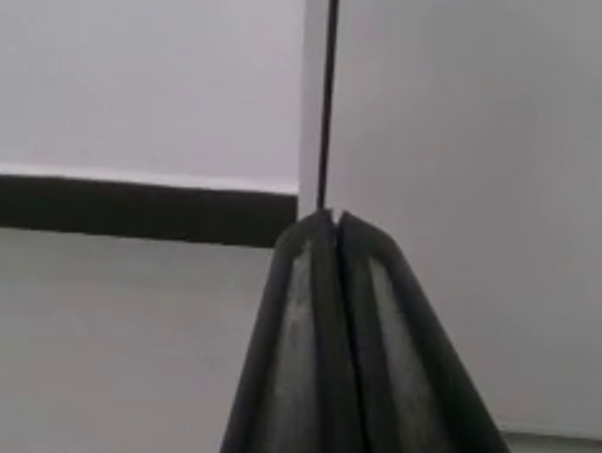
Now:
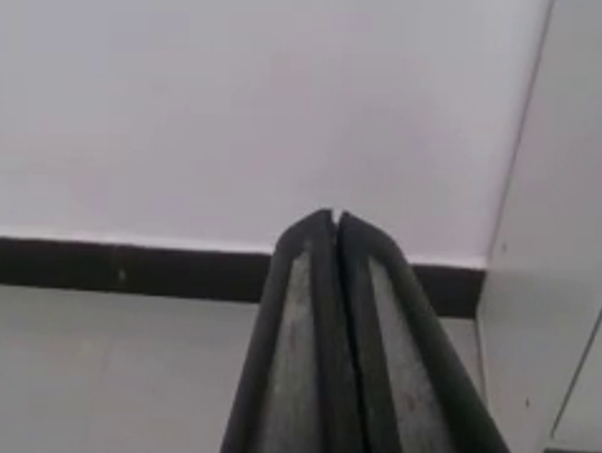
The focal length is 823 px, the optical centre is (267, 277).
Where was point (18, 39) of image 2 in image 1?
out of view
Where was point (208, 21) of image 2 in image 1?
out of view
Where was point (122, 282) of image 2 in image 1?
out of view
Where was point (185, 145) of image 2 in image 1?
out of view
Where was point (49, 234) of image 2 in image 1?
out of view
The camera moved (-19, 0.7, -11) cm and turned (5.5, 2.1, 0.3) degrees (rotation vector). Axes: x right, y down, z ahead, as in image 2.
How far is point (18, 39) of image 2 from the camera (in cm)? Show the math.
Same point in image 1: out of view, so can't triangulate
Estimated depth ≈ 66.7 cm
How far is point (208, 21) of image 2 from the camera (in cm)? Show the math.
Same point in image 1: out of view, so can't triangulate
Estimated depth ≈ 64.9 cm
